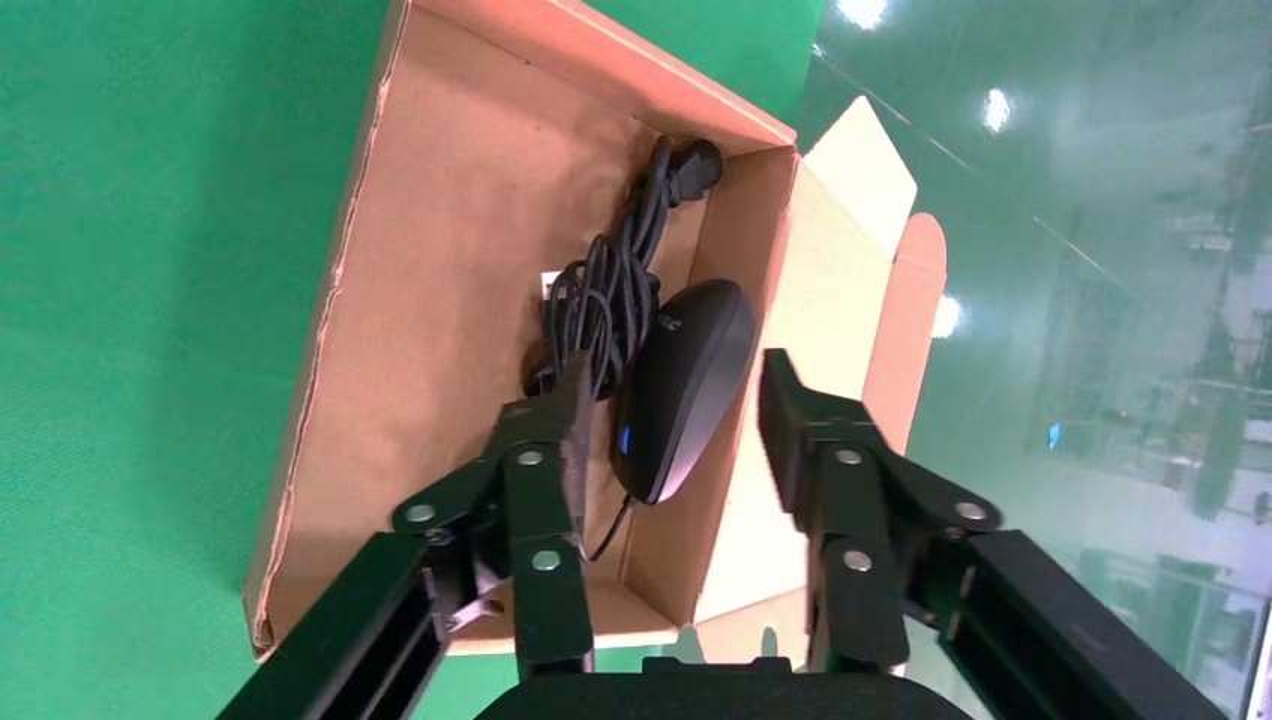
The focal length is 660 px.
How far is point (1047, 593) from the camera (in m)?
0.086
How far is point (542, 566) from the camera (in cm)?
9.0
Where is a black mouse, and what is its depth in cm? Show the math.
Position in the image: (681, 383)
Opposite edges: (630, 494), (730, 281)
Span in the image = √((730 - 630)² + (494 - 281)²) = 235 px
Physical span ≈ 10.5 cm
Depth = focal length · physical span / span in the image = 660 · 10.5 / 235 = 29.5 cm
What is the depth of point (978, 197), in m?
0.495
